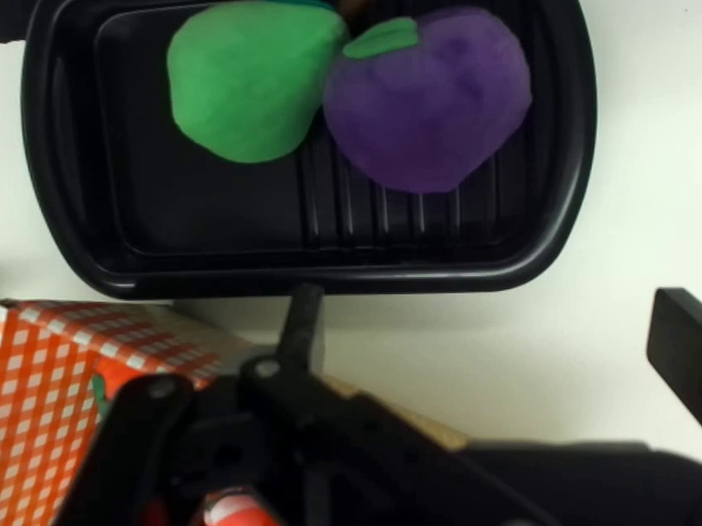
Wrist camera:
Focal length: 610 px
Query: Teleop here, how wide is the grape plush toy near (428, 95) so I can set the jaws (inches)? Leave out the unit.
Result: 3.0
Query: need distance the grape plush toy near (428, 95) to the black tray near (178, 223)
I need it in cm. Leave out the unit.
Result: 15.3
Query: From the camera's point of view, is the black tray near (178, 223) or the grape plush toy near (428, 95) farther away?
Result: black tray
